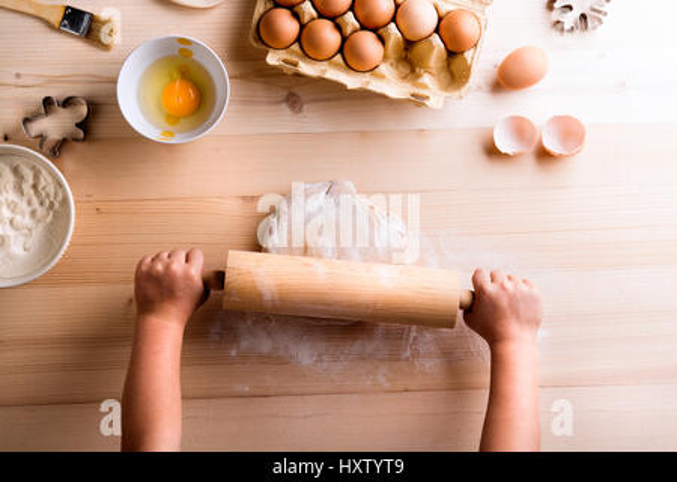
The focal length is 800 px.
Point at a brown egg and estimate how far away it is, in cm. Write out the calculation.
Pixel: (522, 68)
Endpoints: (498, 80), (546, 56)
Size in the image = √((546 - 498)² + (80 - 56)²) = 54 px
Real size ≈ 6.0 cm
Distance from the camera = focal length · real size / size in the image = 800 · 6.0 / 54 = 88.9 cm
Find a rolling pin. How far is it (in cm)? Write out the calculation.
Pixel: (339, 288)
Endpoints: (203, 279), (471, 300)
Size in the image = √((471 - 203)² + (300 - 279)²) = 269 px
Real size ≈ 27.2 cm
Distance from the camera = focal length · real size / size in the image = 800 · 27.2 / 269 = 80.9 cm
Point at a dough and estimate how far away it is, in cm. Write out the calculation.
Pixel: (333, 225)
Endpoints: (259, 210), (408, 234)
Size in the image = √((408 - 259)² + (234 - 210)²) = 151 px
Real size ≈ 16.7 cm
Distance from the camera = focal length · real size / size in the image = 800 · 16.7 / 151 = 88.5 cm
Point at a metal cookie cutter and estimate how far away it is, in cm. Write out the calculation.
Pixel: (57, 122)
Endpoints: (32, 137), (88, 106)
Size in the image = √((88 - 32)² + (137 - 106)²) = 64 px
Real size ≈ 7.1 cm
Distance from the camera = focal length · real size / size in the image = 800 · 7.1 / 64 = 88.8 cm
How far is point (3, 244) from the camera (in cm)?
85.5
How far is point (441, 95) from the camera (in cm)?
87.9
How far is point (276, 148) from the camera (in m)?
0.903
